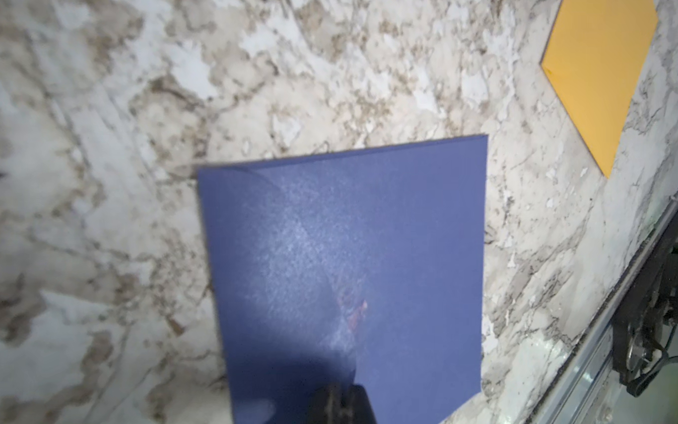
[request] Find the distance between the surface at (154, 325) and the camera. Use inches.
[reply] Depth: 3 in.
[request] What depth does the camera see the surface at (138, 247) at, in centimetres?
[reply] Roughly 7 cm.
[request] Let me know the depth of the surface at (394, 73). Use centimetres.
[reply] The surface at (394, 73) sits about 10 cm away.
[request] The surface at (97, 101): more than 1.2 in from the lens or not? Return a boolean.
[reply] True
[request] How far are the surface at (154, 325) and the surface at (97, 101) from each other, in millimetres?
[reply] Close to 44 mm.
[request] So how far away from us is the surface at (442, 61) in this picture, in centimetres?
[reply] About 11 cm.
